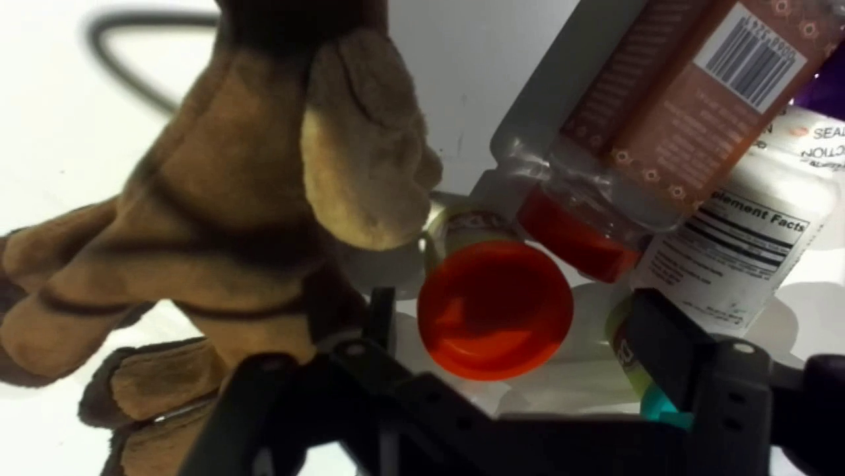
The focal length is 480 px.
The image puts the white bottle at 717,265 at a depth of 0.170 meters.
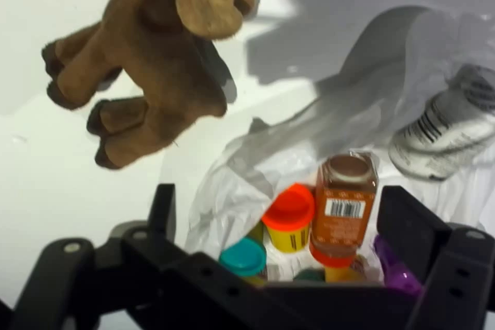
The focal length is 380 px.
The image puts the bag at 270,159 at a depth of 0.309 meters.
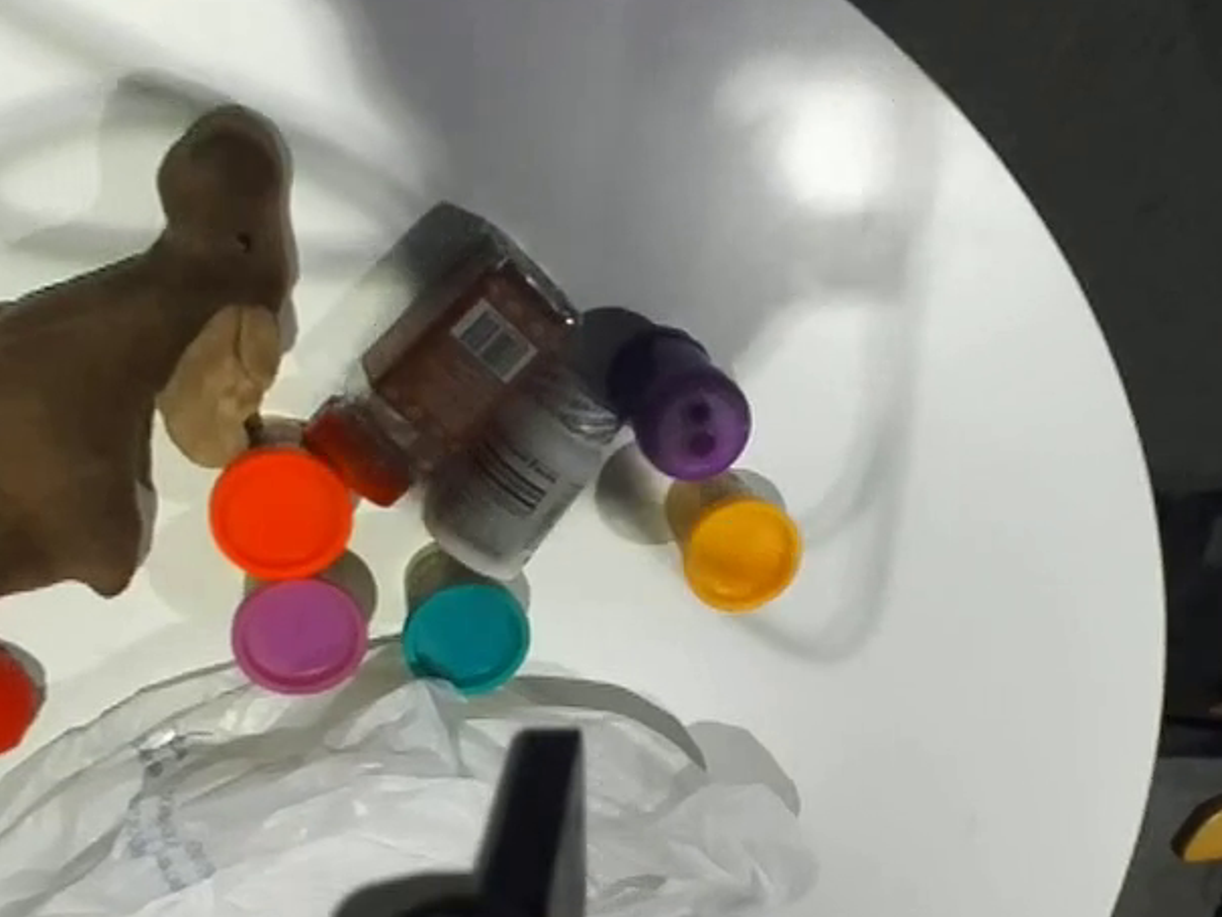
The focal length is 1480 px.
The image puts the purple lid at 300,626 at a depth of 0.551 meters.
